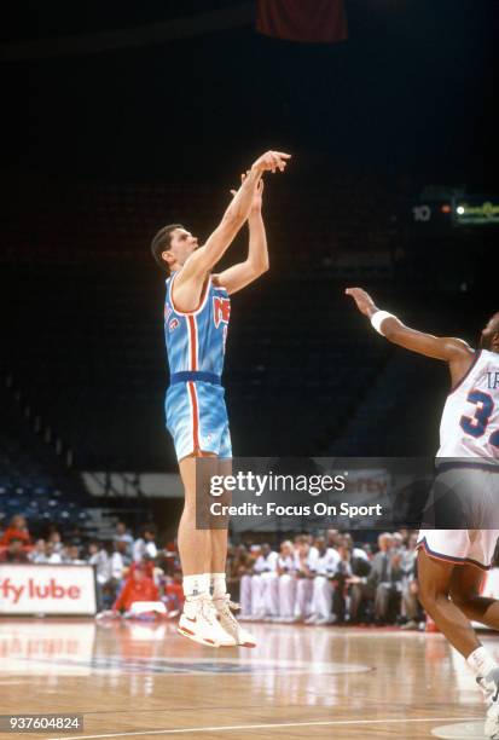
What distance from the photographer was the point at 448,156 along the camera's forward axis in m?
27.4

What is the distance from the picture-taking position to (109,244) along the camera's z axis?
28453 millimetres

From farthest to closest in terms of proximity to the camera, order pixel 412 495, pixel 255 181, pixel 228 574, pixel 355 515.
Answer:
pixel 228 574
pixel 412 495
pixel 355 515
pixel 255 181

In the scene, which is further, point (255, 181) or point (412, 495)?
point (412, 495)

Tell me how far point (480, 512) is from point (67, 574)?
14120 millimetres

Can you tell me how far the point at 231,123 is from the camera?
28.2 meters

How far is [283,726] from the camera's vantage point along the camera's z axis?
6.32m

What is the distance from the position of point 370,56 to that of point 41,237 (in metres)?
8.98

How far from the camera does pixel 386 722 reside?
6582 millimetres

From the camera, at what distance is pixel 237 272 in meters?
5.71

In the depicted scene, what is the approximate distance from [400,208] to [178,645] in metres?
16.8

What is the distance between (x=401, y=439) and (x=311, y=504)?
1786 cm

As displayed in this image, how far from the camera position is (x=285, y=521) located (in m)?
21.6

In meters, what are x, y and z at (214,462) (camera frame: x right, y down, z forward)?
(-0.16, 0.43, 5.34)

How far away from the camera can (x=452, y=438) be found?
6.32 metres

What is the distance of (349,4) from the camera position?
85.1 ft

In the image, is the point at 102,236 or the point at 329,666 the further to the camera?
the point at 102,236

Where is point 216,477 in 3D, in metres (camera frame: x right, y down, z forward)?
(-0.15, 0.49, 5.30)

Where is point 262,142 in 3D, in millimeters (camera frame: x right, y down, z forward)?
(326, -5582, 28312)

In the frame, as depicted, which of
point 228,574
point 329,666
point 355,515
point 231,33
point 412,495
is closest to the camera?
point 355,515

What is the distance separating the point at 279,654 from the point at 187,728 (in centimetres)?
589

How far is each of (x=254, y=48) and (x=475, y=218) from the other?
6.92 metres

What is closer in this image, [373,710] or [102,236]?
[373,710]
